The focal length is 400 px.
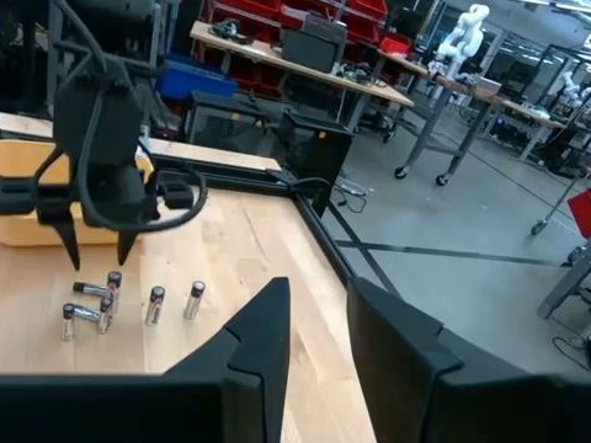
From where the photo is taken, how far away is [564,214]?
15.024ft

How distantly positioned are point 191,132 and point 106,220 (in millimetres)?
2140

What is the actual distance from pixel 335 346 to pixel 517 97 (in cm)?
543.0

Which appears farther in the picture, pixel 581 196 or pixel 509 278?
pixel 581 196

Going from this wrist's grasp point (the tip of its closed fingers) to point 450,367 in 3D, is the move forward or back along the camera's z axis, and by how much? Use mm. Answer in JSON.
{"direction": "back", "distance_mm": 48}

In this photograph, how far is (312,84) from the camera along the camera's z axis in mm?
3384

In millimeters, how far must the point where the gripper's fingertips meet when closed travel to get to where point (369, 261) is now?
2334

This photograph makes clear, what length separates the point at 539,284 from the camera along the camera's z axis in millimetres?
2898

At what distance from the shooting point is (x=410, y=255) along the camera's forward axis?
2.624 meters

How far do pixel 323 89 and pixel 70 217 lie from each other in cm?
326.6

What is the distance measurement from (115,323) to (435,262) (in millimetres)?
2512

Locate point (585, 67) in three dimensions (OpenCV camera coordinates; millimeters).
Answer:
(3450, -1841, 4807)

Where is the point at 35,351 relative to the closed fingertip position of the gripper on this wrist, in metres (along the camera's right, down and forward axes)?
(-0.249, 0.101, 0.247)

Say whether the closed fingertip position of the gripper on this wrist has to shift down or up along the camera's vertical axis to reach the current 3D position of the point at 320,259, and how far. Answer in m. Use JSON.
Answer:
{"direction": "down", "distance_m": 0.042}

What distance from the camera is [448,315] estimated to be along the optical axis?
218.1 cm

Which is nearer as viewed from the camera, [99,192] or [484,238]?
[99,192]

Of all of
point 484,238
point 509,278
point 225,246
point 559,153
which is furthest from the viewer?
point 559,153

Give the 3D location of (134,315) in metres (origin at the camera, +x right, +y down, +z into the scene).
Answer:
(-0.178, 0.104, 0.430)

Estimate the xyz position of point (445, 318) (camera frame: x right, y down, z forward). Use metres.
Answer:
(0.806, 0.522, 2.160)

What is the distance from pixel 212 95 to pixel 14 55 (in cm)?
132.8

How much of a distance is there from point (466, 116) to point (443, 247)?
307.4cm

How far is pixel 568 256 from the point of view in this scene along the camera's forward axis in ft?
11.720

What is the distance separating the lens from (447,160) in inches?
187.10

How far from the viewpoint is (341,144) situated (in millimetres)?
2714

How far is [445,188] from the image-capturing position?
409.0 centimetres

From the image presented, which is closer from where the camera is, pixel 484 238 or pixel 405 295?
pixel 405 295

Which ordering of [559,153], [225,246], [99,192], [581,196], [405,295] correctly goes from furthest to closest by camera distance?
[559,153], [581,196], [405,295], [225,246], [99,192]
